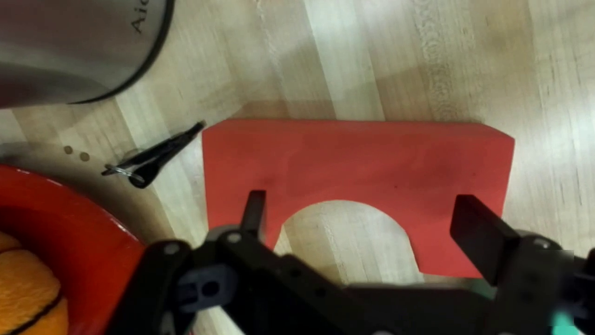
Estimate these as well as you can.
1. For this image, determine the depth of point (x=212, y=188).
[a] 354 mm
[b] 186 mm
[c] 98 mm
[b] 186 mm
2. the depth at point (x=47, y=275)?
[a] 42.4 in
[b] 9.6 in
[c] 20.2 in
[b] 9.6 in
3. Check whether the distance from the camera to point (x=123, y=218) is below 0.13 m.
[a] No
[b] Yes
[a] No
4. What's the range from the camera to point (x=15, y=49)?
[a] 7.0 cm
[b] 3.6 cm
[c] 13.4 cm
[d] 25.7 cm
[c] 13.4 cm
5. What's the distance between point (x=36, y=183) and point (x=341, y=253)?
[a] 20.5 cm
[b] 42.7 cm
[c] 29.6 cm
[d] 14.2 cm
[a] 20.5 cm
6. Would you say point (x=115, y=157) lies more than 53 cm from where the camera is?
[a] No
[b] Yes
[a] No
